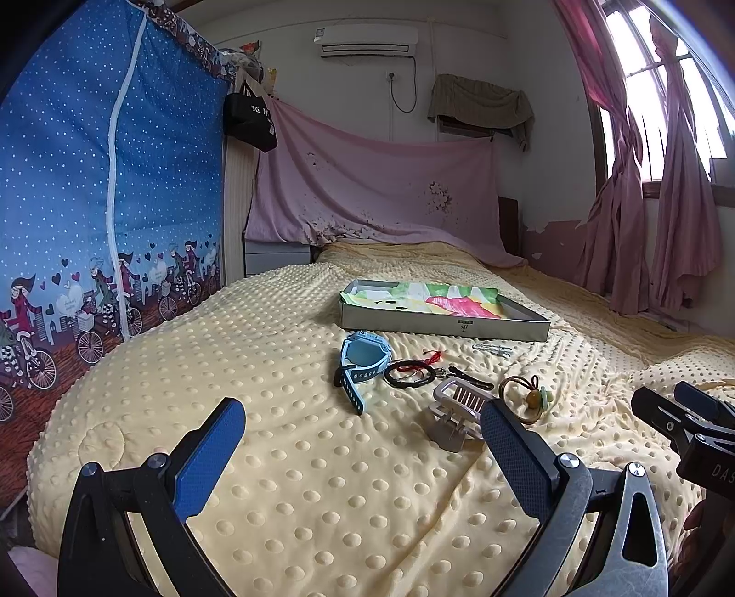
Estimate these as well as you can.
Does the shallow box at [443, 319] or the bead charm at [530, 400] sit farther from the camera?
(A) the shallow box
(B) the bead charm
Answer: (A)
Which is further into the scene, pixel [497, 244] or the small metal clips at [493, 350]?
(A) pixel [497, 244]
(B) the small metal clips at [493, 350]
Answer: (A)
Would pixel [573, 152] be more than 50cm from the camera in this shot?
(A) No
(B) Yes
Answer: (B)
How far does pixel [583, 409] lie from the point of view of this shot?
(A) 189.6cm
(B) 93.6cm
(C) 22.8cm
(D) 46.2cm
Answer: (C)
Is pixel [302, 404] or pixel [277, 159] the nearer one?
(A) pixel [302, 404]
(B) pixel [277, 159]
Answer: (A)
How far away from the viewer does pixel [364, 111] sit?
(A) 98.1cm
(B) 56.5cm
(C) 170.3cm
Answer: (C)
Please tell me the depth of pixel [338, 222] as seen from the camera.
(A) 164.0cm
(B) 20.4cm
(C) 40.9cm
(D) 81.9cm
Answer: (A)
If you measured straight from the shallow box at [443, 319] to pixel [364, 111] with a ruler, what would you get?
(A) 99.3cm
(B) 419.6cm
(C) 204.2cm
Answer: (C)
